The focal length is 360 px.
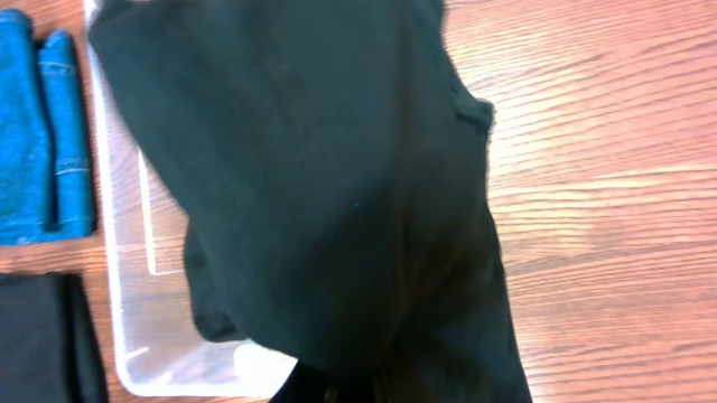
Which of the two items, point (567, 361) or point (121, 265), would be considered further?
point (567, 361)

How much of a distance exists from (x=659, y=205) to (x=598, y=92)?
0.122m

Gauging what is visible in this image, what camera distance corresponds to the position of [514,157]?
37.3 centimetres

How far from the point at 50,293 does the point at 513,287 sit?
0.568 m

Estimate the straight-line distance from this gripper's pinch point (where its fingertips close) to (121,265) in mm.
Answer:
320

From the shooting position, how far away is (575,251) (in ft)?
1.175

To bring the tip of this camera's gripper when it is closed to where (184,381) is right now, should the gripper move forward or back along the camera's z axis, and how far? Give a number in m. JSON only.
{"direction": "forward", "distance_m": 0.233}

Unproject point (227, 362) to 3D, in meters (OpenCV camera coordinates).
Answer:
(-0.128, 0.163, 0.363)

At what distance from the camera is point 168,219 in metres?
0.381

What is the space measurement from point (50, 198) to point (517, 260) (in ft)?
1.848

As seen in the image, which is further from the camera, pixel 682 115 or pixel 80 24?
pixel 80 24

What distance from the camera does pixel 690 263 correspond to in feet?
1.101

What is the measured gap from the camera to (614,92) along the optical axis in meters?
0.352

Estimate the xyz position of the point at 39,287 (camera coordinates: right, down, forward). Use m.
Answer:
(-0.412, 0.114, 0.470)

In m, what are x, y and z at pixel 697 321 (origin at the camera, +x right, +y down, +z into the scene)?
(0.316, 0.113, 0.334)

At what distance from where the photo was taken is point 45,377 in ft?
1.536

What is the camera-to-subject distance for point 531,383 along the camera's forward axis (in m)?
0.365

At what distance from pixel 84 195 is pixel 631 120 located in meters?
0.640

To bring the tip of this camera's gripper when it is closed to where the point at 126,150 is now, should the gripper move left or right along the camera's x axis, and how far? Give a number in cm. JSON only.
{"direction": "left", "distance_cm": 22.0}

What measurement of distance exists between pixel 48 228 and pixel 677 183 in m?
0.703

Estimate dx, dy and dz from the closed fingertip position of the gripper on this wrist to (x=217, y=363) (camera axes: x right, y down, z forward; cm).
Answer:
(-13.7, 12.8, 26.6)

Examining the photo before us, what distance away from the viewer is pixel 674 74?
34.1 cm

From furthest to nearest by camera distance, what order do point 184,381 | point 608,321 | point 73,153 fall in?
1. point 73,153
2. point 608,321
3. point 184,381

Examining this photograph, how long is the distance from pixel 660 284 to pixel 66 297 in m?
0.692

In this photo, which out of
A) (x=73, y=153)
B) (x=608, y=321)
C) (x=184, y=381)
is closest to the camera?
(x=184, y=381)

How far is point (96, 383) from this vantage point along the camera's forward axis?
480 millimetres

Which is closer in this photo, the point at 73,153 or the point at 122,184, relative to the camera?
the point at 122,184
